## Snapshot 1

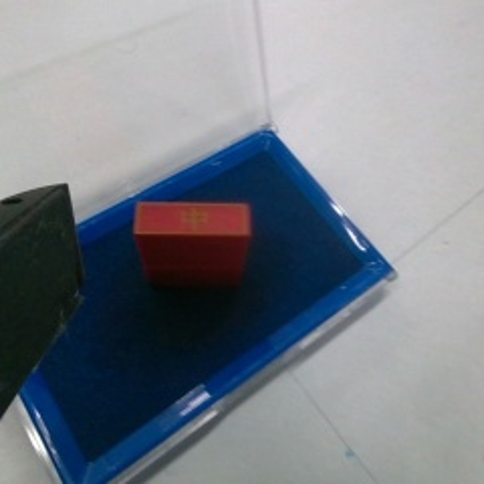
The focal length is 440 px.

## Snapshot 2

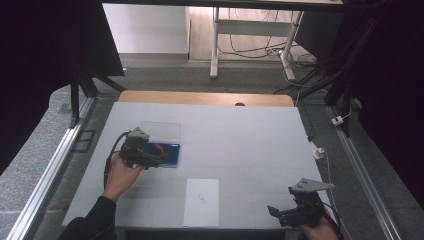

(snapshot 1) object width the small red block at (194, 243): 3.3cm
